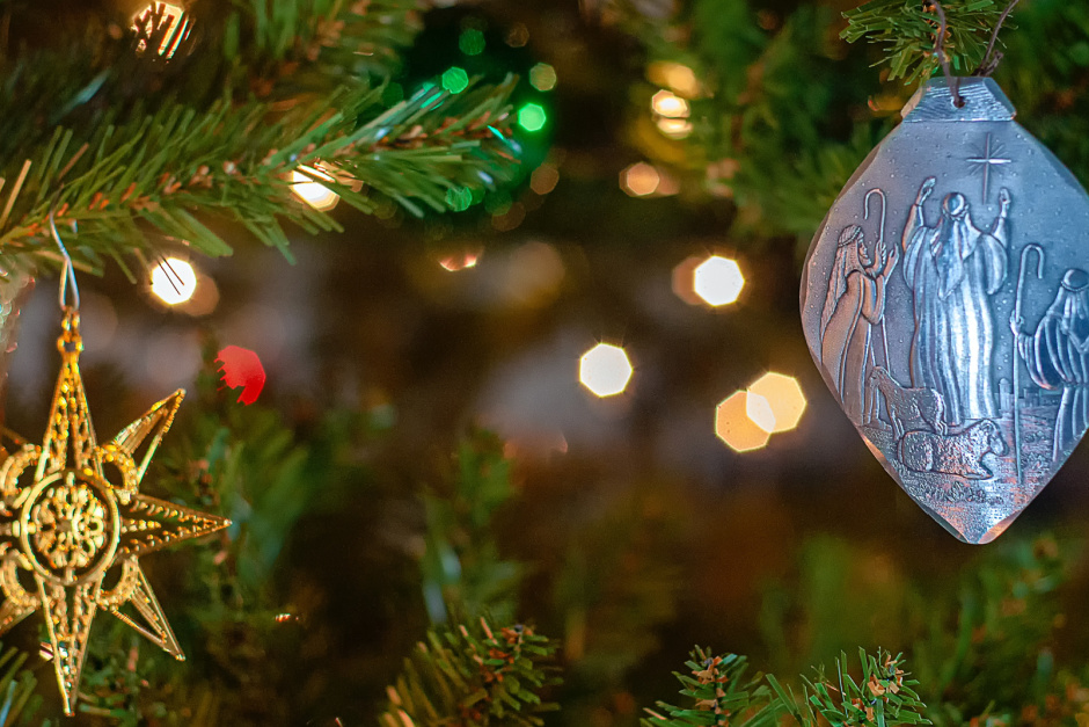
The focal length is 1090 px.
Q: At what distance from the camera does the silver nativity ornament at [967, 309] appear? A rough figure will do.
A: 21 cm
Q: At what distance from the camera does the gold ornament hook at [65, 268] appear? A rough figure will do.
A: 23 cm
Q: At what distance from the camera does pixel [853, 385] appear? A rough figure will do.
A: 23 cm
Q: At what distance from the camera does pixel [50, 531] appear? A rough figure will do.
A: 24 cm
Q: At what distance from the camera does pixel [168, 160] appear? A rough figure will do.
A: 22 cm
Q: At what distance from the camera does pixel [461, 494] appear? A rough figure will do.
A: 27 cm
